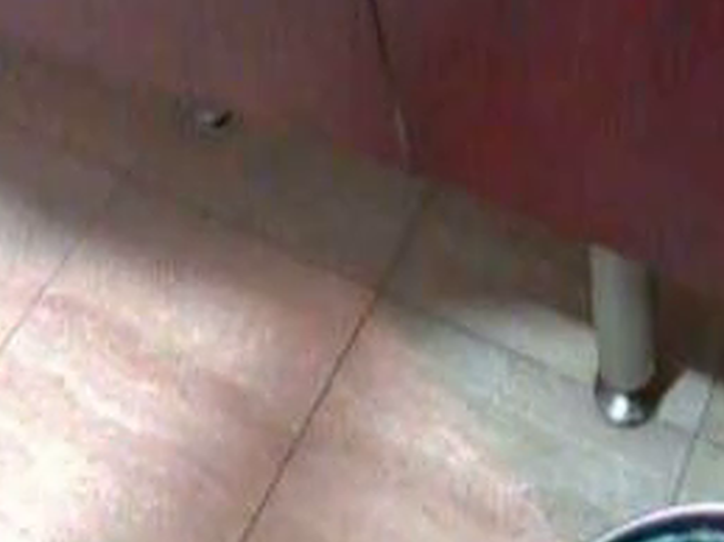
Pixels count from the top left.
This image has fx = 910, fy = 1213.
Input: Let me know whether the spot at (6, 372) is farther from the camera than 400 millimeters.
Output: Yes
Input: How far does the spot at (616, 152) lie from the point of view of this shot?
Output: 508 millimeters
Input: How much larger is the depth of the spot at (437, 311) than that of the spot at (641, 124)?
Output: 349 millimeters
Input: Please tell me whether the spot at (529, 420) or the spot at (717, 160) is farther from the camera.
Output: The spot at (529, 420)
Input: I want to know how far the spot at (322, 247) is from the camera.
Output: 910 millimeters
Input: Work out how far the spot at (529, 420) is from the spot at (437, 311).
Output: 126 millimeters
